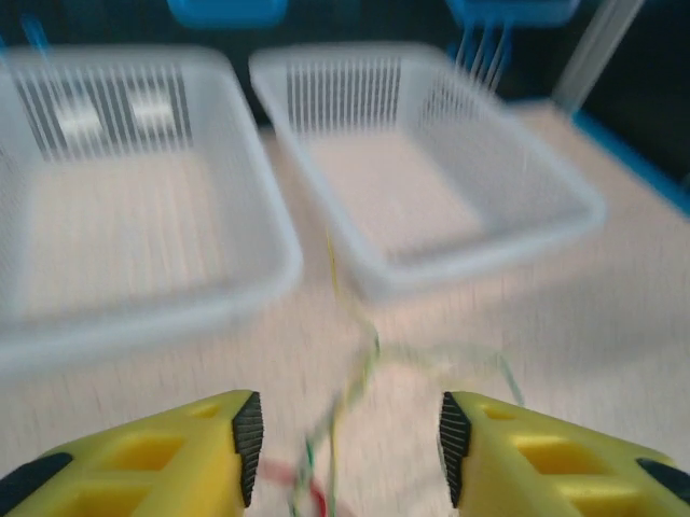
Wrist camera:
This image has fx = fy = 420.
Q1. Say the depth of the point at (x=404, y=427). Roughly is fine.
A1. 0.33 m from the camera.

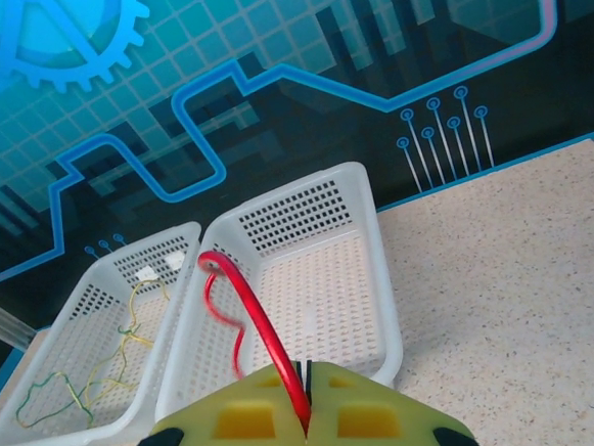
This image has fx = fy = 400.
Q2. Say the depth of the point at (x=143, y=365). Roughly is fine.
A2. 0.63 m from the camera.

